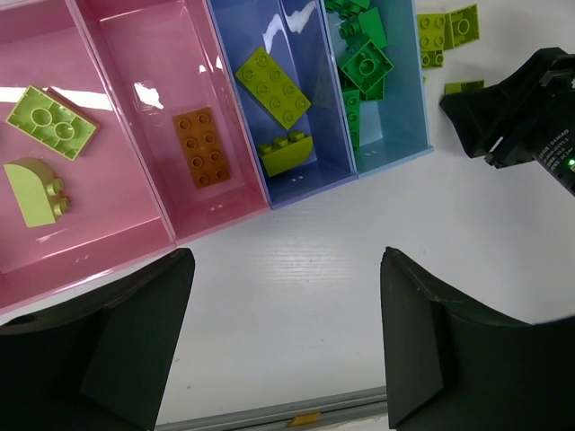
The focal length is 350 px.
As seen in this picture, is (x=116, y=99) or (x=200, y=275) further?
(x=200, y=275)

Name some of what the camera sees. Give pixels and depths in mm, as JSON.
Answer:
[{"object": "bare table", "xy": [305, 270], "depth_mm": 381}, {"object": "containers", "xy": [126, 54], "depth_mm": 268}, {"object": "lone brown brick", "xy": [198, 147], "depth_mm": 298}, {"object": "dark green legos", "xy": [367, 63], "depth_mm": 288}]

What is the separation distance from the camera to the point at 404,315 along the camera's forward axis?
4.27 inches

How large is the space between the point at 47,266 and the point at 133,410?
23.4 cm

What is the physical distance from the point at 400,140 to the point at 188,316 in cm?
27.0

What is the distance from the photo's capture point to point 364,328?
43.2 cm

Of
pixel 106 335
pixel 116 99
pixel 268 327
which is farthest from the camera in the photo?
pixel 268 327

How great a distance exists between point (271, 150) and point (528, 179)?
35.1 centimetres

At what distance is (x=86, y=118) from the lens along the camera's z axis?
0.855ft

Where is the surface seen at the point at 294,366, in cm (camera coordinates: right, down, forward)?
(0.8, 17.5, 41.6)

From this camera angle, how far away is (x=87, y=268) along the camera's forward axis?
0.256 m

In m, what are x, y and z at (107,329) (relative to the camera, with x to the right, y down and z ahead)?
(-0.045, 0.028, 0.087)

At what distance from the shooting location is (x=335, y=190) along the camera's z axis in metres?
0.364

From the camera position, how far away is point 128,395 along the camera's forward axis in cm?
9.8

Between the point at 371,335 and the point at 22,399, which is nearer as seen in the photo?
the point at 22,399

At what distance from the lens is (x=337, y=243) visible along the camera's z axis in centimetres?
38.3

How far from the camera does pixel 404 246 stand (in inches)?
16.29

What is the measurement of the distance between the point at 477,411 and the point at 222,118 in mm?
282
